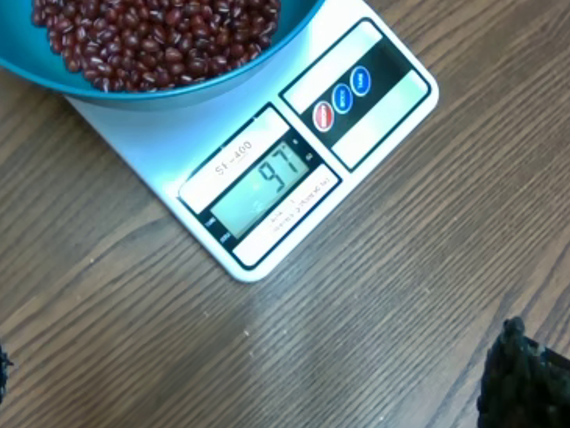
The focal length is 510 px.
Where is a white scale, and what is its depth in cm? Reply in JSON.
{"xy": [252, 160], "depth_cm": 25.7}
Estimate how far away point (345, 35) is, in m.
0.271
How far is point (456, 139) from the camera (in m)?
0.287
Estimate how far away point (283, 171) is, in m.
0.259
